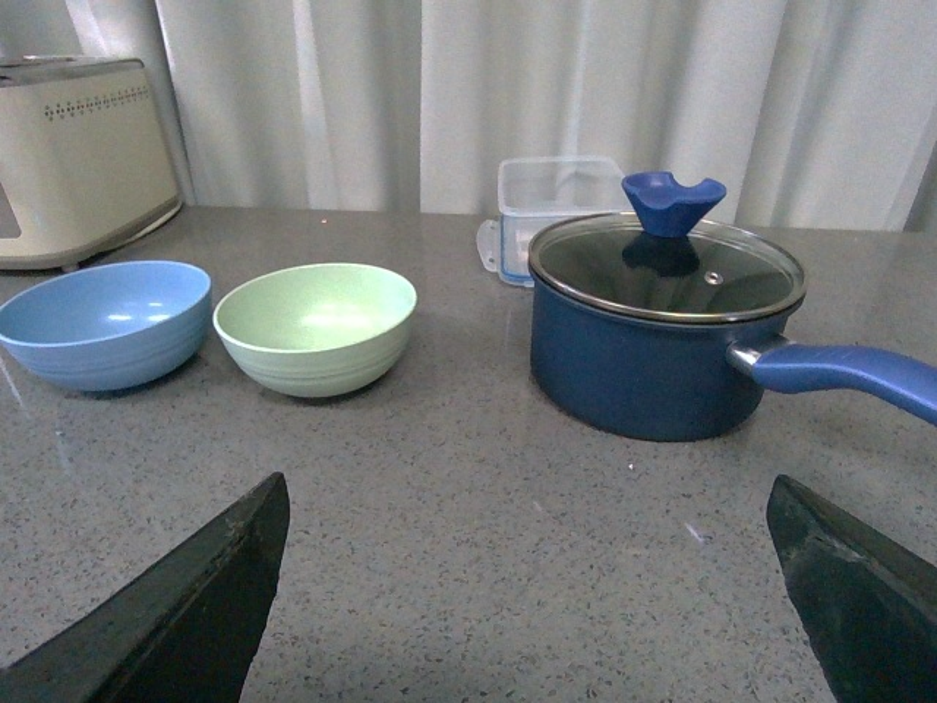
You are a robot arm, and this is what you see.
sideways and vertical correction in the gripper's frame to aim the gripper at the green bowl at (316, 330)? 12.4 cm left; 13.3 cm down
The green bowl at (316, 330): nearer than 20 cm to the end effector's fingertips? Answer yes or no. No
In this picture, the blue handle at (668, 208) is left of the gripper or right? Right
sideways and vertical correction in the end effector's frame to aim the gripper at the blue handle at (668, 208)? 10.6 cm right; 2.4 cm down
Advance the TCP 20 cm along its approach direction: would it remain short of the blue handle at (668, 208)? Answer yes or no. Yes
